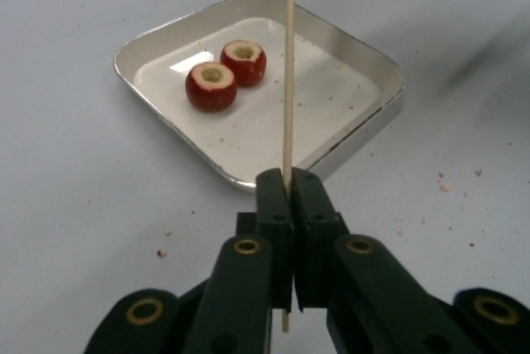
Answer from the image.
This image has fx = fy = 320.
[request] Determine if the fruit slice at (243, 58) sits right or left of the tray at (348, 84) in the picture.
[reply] left
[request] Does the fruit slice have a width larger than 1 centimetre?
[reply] Yes.
